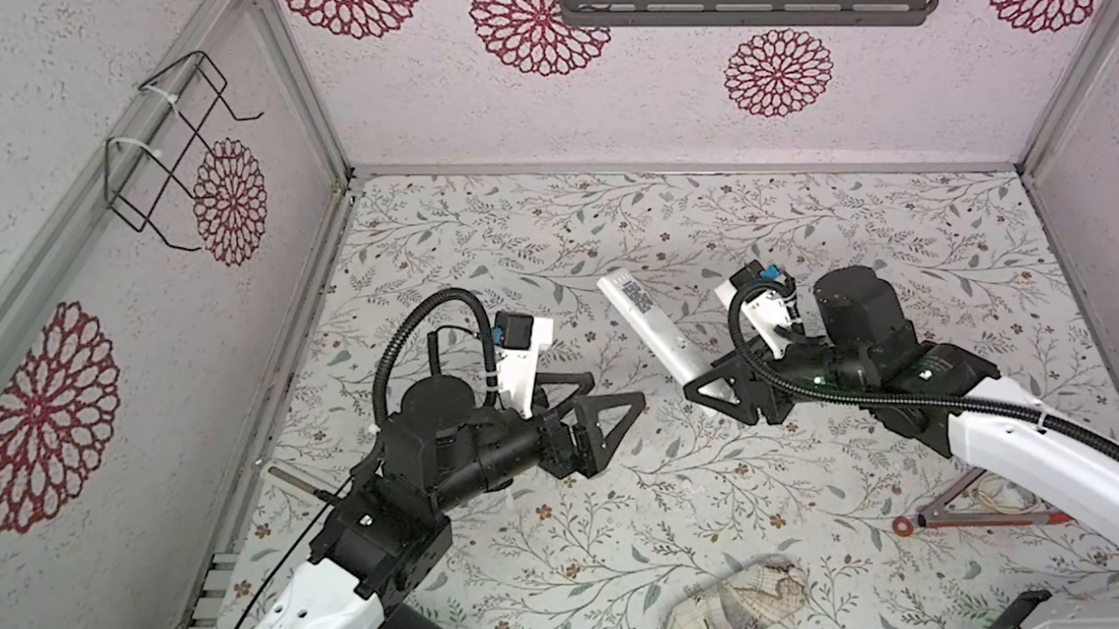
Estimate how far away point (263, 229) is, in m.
1.050
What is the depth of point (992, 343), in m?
1.023
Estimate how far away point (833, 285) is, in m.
0.670
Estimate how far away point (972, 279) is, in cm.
109.1
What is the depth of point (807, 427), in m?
0.939
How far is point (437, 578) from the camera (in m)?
0.824
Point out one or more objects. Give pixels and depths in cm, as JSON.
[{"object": "red handled pliers", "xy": [936, 514], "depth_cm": 85.5}, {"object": "crumpled patterned cloth", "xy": [754, 596], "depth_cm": 77.8}]
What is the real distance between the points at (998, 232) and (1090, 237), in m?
0.126
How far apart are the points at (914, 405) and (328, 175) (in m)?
1.046
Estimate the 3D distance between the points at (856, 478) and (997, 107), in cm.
67.2
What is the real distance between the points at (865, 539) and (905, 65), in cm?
69.8
